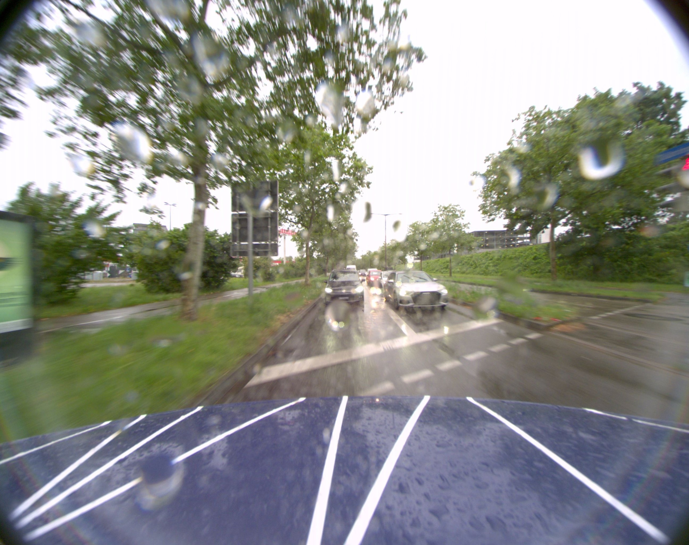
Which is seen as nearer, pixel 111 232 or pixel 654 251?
pixel 111 232

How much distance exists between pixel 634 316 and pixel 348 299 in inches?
390

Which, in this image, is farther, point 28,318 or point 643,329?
point 643,329

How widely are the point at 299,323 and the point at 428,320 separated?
4203mm

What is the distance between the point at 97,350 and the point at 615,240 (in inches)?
1250

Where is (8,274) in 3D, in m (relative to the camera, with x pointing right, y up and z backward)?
(-5.23, 0.01, -3.75)

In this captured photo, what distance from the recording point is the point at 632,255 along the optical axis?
2140 cm

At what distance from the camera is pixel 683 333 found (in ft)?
19.8

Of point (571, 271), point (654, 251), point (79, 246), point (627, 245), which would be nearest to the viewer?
point (79, 246)

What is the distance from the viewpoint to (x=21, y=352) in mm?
3895

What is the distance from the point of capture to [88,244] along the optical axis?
9.20 m

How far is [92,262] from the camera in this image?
10.1m

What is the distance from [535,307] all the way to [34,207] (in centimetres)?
1686

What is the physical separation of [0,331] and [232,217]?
6.58 metres

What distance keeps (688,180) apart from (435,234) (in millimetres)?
36538

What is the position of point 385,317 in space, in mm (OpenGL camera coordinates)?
(1370, -1470, -8379)

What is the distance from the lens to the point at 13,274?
3.80 meters

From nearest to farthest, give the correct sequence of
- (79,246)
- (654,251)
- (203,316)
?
(203,316)
(79,246)
(654,251)

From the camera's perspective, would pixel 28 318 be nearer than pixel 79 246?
Yes

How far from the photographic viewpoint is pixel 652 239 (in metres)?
25.1

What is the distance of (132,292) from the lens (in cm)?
1523

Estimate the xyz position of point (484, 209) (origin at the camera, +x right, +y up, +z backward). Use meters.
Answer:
(11.66, 5.51, -20.35)

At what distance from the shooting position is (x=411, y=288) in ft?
29.5
